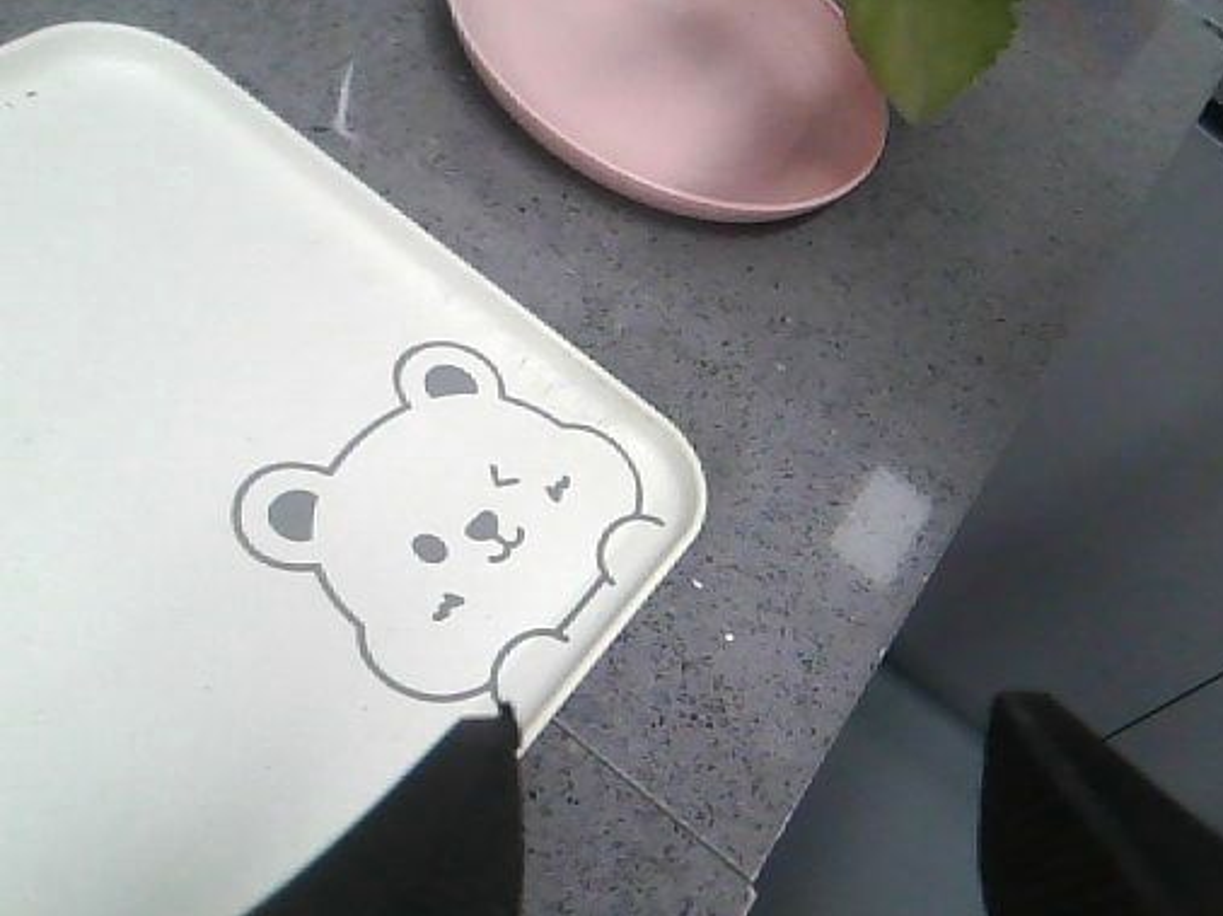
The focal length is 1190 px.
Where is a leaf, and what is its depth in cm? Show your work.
Pixel: (926, 39)
Opposite edges: (852, 33), (1004, 46)
Apparent size = sqrt((1004 - 852)^2 + (46 - 33)^2) = 153 px
Real size: about 5.4 cm
Distance from the camera = focal length * real size / apparent size = 1190 * 5.4 / 153 = 42.0 cm
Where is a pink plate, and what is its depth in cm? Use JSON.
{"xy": [702, 80], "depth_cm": 52.2}
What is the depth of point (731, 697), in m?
0.370
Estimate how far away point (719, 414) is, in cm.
43.0
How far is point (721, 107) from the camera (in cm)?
51.7
